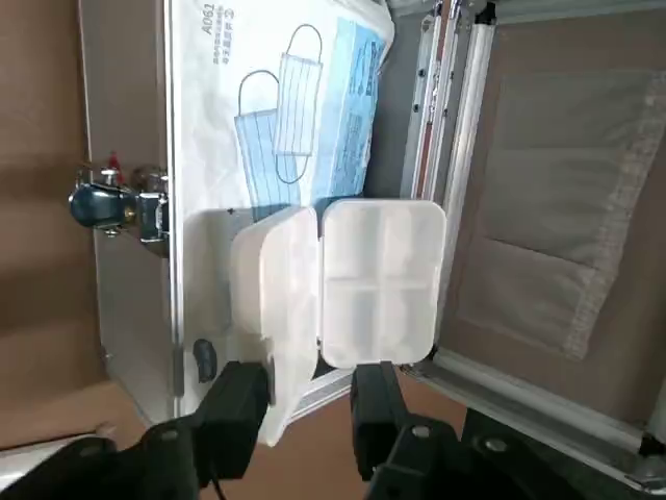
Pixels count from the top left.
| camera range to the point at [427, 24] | 23.3 centimetres |
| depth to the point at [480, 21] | 24.3 centimetres |
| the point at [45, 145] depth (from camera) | 21.2 centimetres |
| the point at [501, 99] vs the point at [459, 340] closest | The point at [501, 99] |
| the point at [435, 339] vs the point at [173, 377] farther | The point at [435, 339] |
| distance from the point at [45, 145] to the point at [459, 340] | 28.2 centimetres |
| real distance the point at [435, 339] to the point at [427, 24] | 20.9 centimetres |
